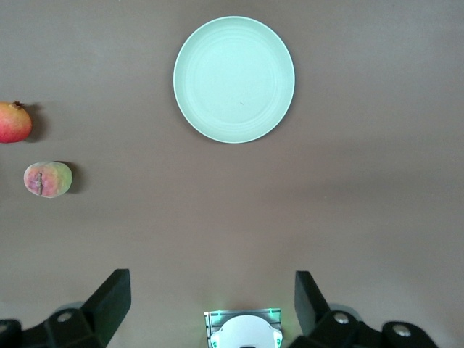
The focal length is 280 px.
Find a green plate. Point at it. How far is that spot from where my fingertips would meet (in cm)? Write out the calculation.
Where the fingertips would meet: pixel (215, 277), depth ~ 16.4 cm
Green plate: pixel (234, 72), depth ~ 53.6 cm
Forward = object depth - fingertip depth = 53.6 - 16.4 = 37.2 cm
Right of the fingertips ~ 1.2 cm
Down from the fingertips ~ -25.5 cm
Total distance = sqrt(forward**2 + right**2 + down**2) = sqrt(37.2**2 + 1.2**2 + (-25.5)**2) = 45.1 cm
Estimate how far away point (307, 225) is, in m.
0.639
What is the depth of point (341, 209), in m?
0.628
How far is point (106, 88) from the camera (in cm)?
54.5
